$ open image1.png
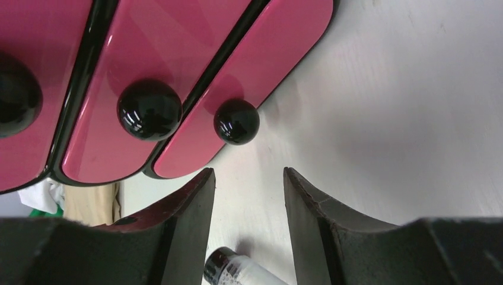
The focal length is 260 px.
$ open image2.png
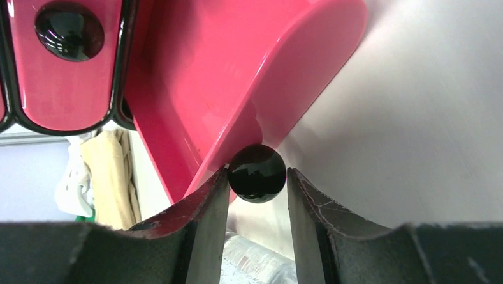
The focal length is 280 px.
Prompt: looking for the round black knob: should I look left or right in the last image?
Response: Left.

